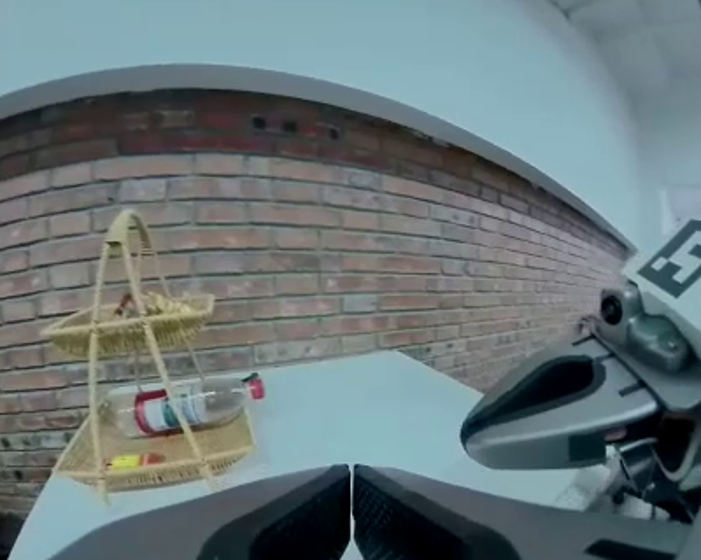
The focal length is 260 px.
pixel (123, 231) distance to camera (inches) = 9.2
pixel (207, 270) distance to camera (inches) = 22.3
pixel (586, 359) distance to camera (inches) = 5.1
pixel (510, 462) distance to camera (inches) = 3.9
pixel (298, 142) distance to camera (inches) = 25.1
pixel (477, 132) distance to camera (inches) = 28.0
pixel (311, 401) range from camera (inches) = 18.8
